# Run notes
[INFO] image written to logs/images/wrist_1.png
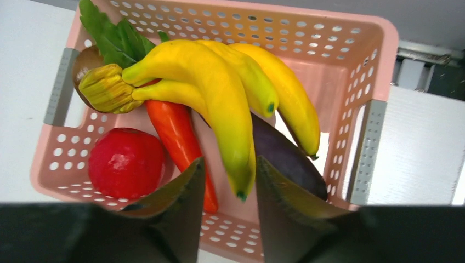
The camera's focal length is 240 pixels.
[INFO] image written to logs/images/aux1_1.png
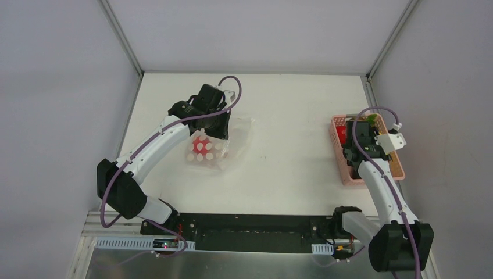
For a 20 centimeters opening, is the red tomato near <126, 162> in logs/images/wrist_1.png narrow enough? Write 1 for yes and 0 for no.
1

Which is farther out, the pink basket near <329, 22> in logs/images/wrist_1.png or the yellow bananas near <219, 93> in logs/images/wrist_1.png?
The pink basket

